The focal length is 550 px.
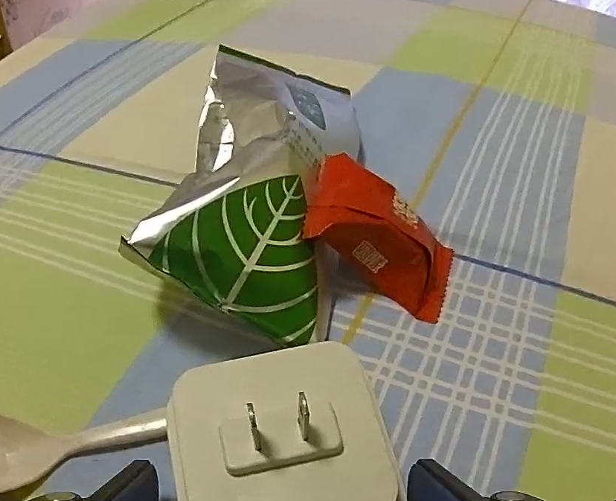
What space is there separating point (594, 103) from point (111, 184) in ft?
1.065

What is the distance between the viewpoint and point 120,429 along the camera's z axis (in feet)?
0.589

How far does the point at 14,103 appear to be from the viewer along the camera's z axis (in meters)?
0.390

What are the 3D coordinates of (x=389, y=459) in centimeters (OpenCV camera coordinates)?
(2.1, 5.3, 13.4)

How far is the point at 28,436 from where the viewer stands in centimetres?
17.2

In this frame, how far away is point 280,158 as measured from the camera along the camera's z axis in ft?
0.710

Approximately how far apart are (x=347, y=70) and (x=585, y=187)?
0.600 ft

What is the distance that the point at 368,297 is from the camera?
22.5cm

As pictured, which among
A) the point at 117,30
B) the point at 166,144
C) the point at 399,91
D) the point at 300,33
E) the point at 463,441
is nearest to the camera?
the point at 463,441

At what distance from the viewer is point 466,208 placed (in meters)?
0.265

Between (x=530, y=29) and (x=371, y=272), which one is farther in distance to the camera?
(x=530, y=29)

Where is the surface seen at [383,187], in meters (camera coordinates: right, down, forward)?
(0.030, -0.026, 0.225)

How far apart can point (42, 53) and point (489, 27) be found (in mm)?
406

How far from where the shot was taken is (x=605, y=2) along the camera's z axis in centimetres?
117.4

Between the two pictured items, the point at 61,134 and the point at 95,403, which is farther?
the point at 61,134

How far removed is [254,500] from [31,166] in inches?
10.75

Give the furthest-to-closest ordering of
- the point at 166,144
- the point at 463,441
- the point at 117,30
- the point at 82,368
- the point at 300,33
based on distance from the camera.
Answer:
the point at 117,30
the point at 300,33
the point at 166,144
the point at 82,368
the point at 463,441

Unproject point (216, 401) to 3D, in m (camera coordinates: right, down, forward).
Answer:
(-0.024, 0.040, 0.142)

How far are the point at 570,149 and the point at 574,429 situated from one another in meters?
0.193

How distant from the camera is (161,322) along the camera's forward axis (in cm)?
21.8

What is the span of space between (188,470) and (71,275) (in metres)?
0.145

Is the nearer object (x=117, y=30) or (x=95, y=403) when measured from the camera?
(x=95, y=403)

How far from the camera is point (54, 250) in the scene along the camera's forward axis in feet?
0.835
